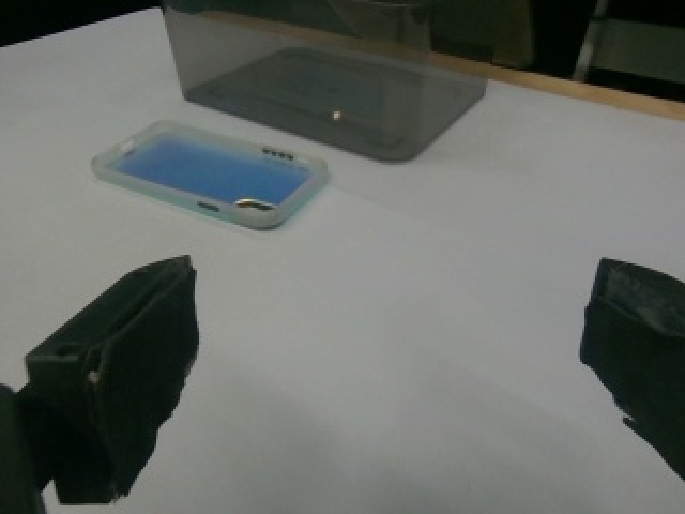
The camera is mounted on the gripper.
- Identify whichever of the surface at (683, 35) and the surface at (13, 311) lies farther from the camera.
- The surface at (683, 35) is further.
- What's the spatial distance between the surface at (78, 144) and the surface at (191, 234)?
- Roughly 15.4 cm.
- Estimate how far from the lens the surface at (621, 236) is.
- The camera is 25.6 cm from the surface at (621, 236).
